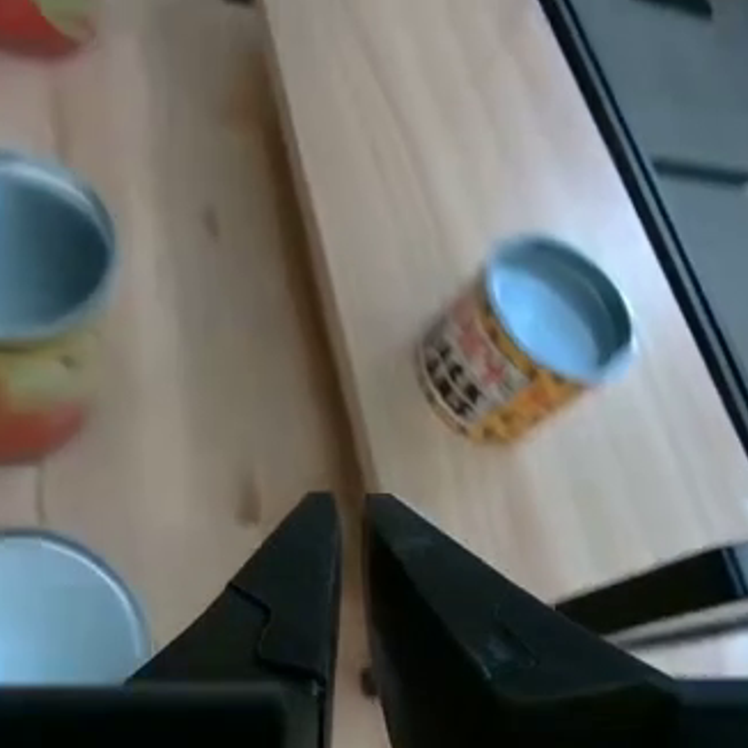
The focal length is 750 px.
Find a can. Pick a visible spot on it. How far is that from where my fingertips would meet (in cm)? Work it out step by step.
Where the fingertips would meet: pixel (365, 537), depth: about 10.9 cm
Can: pixel (531, 340), depth: about 26.5 cm
Forward = object depth - fingertip depth = 26.5 - 10.9 = 15.6 cm
Right of the fingertips: about 7.4 cm
Down from the fingertips: about -4.3 cm
Distance = sqrt(forward^2 + right^2 + down^2) = sqrt(15.6^2 + 7.4^2 + (-4.3)^2) = 17.8 cm
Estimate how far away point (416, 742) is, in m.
0.078
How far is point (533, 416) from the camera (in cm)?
28.3
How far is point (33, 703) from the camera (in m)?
0.036
